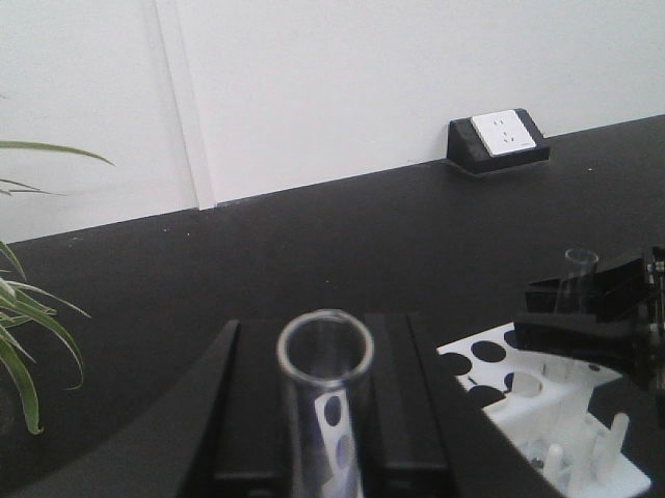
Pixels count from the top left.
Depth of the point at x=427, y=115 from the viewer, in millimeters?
884 millimeters
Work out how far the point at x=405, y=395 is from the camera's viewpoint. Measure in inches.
3.5 inches
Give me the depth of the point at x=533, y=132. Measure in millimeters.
894 millimeters
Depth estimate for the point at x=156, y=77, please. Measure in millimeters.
712 millimeters
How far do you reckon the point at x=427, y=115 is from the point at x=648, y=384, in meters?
0.670 meters
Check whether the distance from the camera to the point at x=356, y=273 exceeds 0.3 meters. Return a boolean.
true
